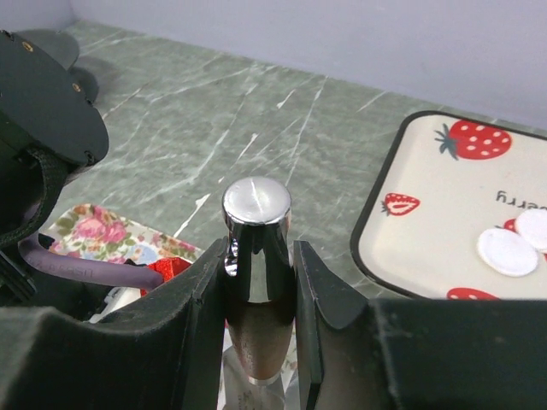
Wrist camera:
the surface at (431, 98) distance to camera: 20.1 inches
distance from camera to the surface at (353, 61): 21.0 inches
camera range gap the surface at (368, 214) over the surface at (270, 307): 10.5 inches
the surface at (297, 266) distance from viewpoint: 4.7 inches
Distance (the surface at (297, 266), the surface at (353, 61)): 19.1 inches
